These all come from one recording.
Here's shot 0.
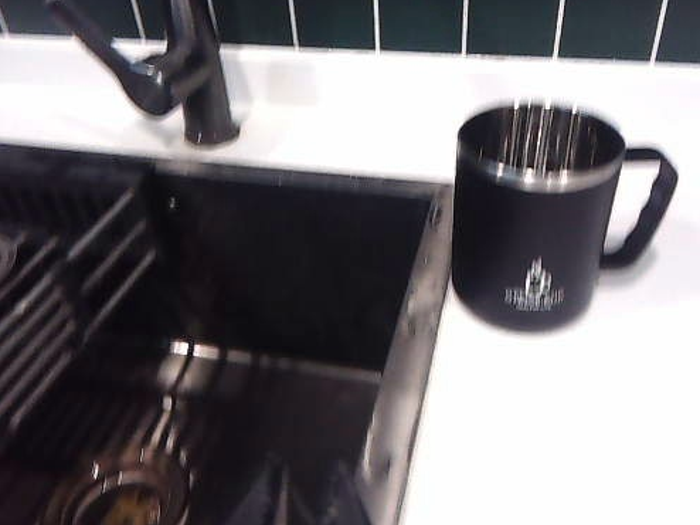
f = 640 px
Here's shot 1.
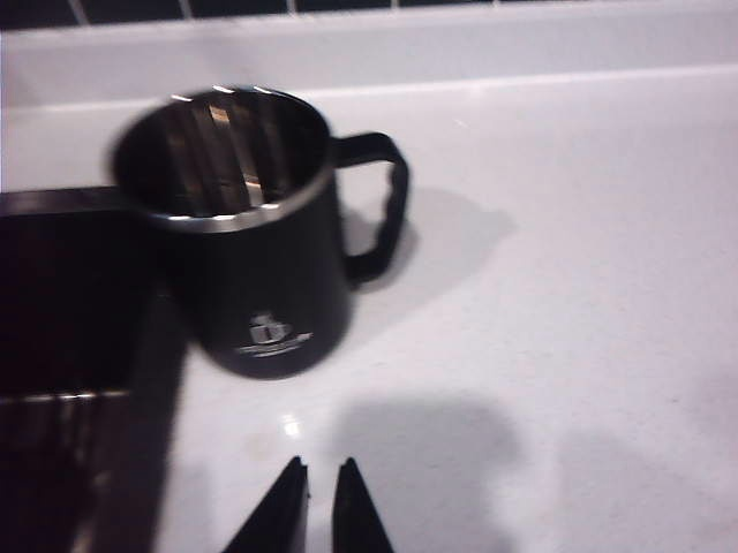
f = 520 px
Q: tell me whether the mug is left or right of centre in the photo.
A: left
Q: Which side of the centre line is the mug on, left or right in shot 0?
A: right
